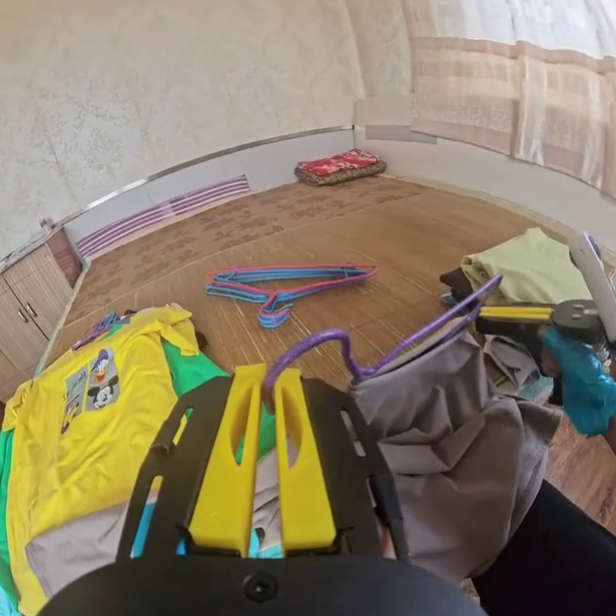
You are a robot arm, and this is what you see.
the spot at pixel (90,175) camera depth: 1.425 m
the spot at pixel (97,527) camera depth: 0.241 m
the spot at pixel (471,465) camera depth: 0.293 m
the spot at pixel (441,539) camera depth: 0.234 m
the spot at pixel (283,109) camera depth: 1.842 m
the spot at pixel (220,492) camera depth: 0.061 m
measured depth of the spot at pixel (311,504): 0.060 m
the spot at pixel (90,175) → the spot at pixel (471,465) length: 2.249 m
